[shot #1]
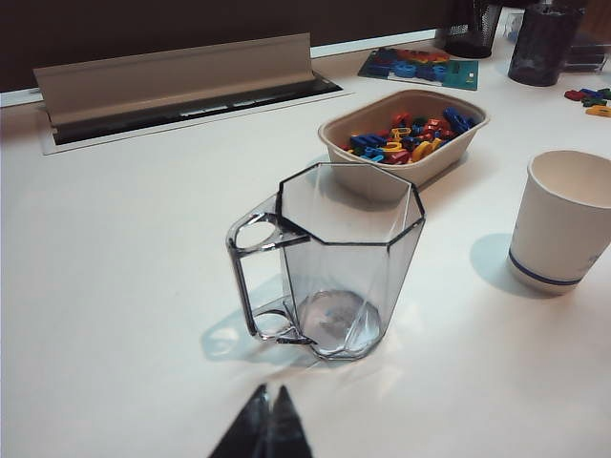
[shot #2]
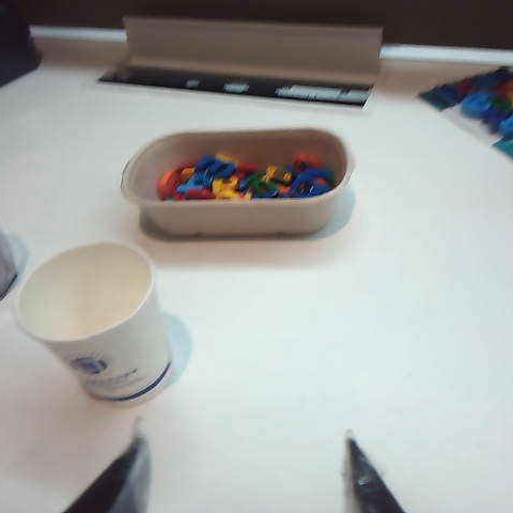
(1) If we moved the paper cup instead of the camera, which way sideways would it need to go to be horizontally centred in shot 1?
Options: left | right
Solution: left
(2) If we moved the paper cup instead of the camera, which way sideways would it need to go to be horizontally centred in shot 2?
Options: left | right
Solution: right
